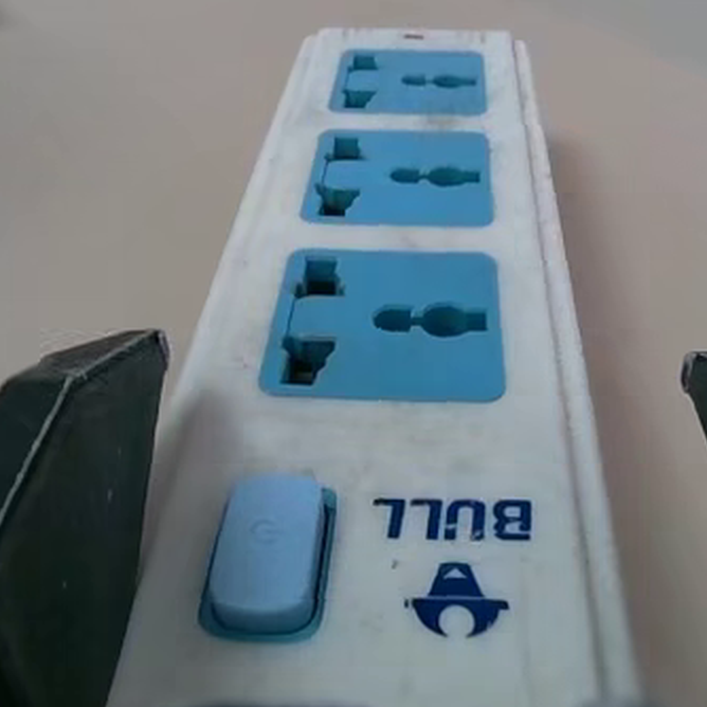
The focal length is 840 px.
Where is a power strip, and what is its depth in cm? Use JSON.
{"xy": [382, 542], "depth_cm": 9.0}
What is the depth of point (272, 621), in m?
0.08
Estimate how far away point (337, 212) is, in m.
0.15
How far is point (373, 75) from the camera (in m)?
0.18
